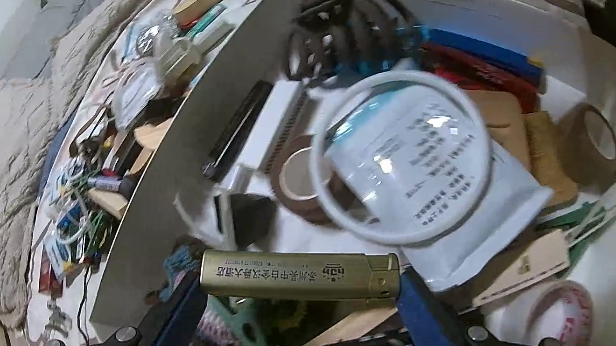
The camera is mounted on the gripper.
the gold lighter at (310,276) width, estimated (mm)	18
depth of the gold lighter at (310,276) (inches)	4.1
